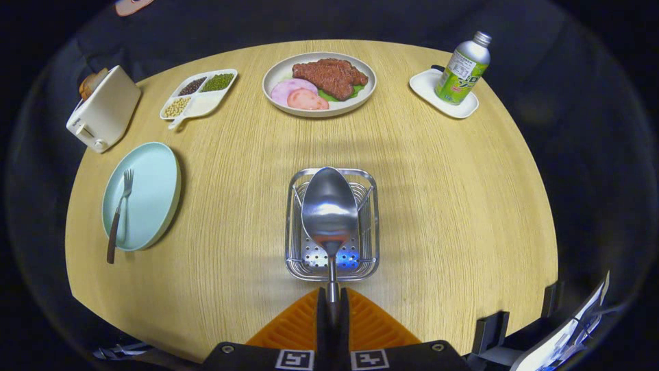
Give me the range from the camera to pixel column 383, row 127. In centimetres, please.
I'd say 35.1 centimetres.
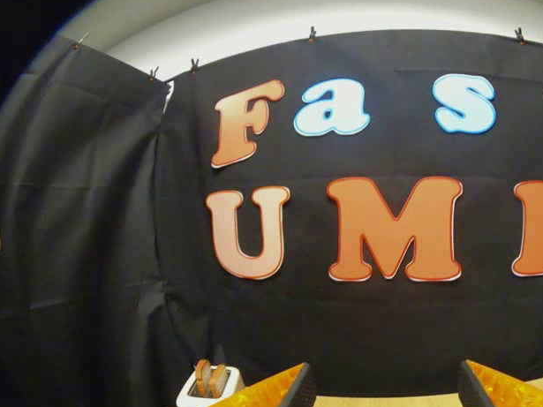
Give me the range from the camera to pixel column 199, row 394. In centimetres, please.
I'd say 51.6 centimetres.
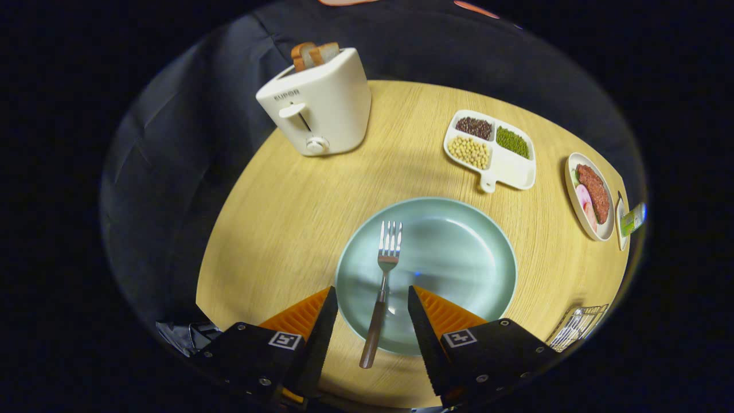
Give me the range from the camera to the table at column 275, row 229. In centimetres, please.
I'd say 28.5 centimetres.
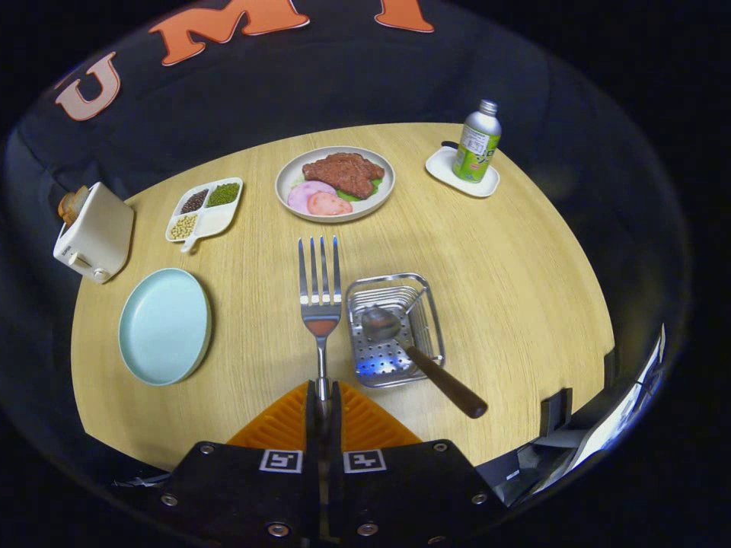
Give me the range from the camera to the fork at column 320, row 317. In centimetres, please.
I'd say 15.2 centimetres.
